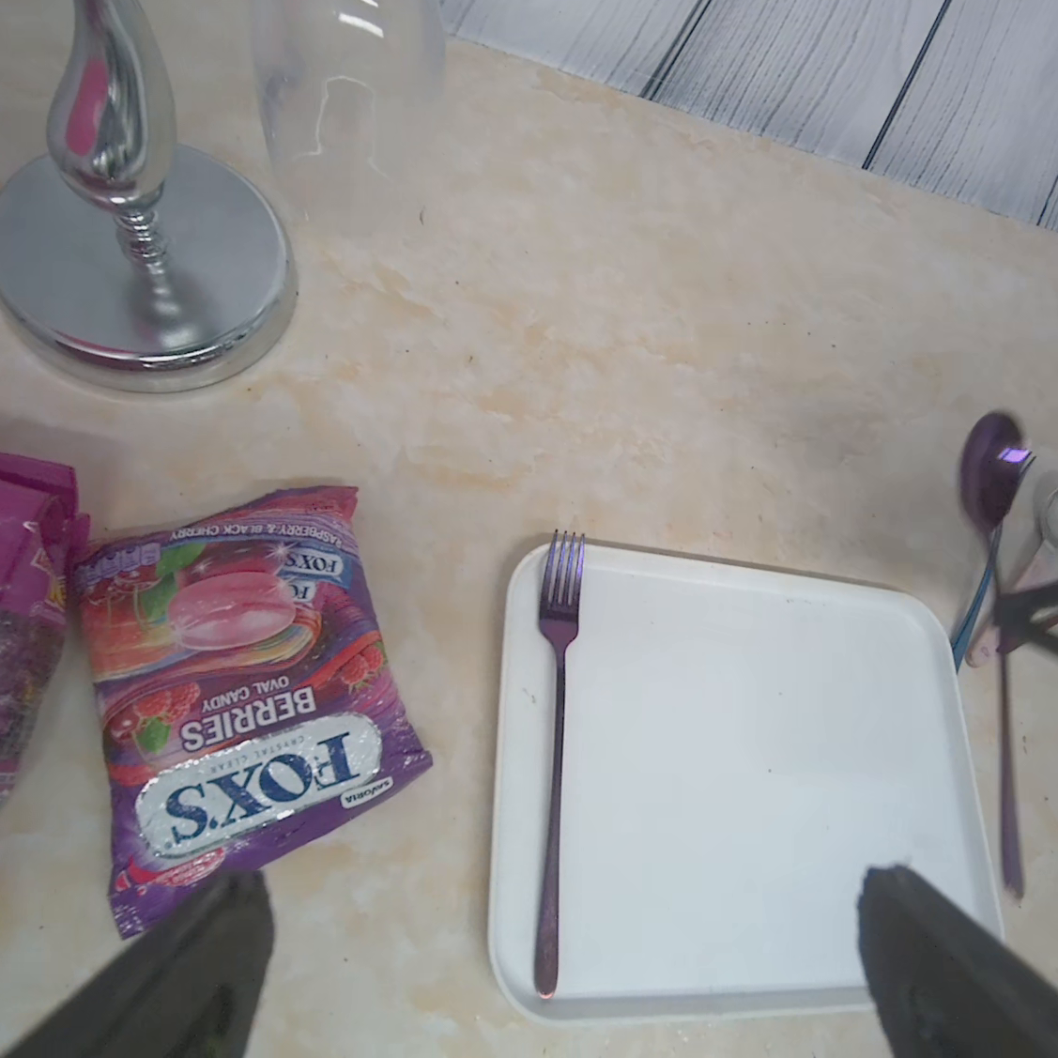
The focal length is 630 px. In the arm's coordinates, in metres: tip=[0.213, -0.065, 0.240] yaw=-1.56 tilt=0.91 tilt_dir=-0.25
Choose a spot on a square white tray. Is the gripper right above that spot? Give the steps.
Square white tray: at (742, 760)
Spot straight below the gripper: (392, 831)
Gap right in the picture ≈ 0.189 m
Gap up in the picture ≈ 0.032 m
Picture right, in the arm's axes = (cos(yaw), sin(yaw)) = (cos(-1.56), sin(-1.56)) = (0.011, -1.000)
Picture up, in the arm's axes = (-sin(yaw), cos(yaw)) = (1.000, 0.011)
Move = gap right * picture right + gap up * picture up = 0.189 * (0.011, -1.000) + 0.032 * (1.000, 0.011) = (0.034, -0.189) m
Target = tip + move = (0.213, -0.065) + (0.034, -0.189) = (0.247, -0.254) m
Length of the move = sqrt(0.034^2 + (-0.189)^2) = 0.192 m
Lined up (within 0.02 m)? 0.192 >= 0.02, so no
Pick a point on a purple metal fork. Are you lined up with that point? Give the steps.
Purple metal fork: at (562, 631)
Spot straight below the gripper: (392, 831)
Gap right in the picture ≈ 0.082 m
Gap up in the picture ≈ 0.092 m
Picture right, in the arm's axes = (cos(yaw), sin(yaw)) = (cos(-1.56), sin(-1.56)) = (0.011, -1.000)
Picture up, in the arm's axes = (-sin(yaw), cos(yaw)) = (1.000, 0.011)
Move = gap right * picture right + gap up * picture up = 0.082 * (0.011, -1.000) + 0.092 * (1.000, 0.011) = (0.093, -0.081) m
Target = tip + move = (0.213, -0.065) + (0.093, -0.081) = (0.306, -0.146) m
Length of the move = sqrt(0.093^2 + (-0.081)^2) = 0.123 m
Lined up (within 0.02 m)? 0.123 >= 0.02, so no
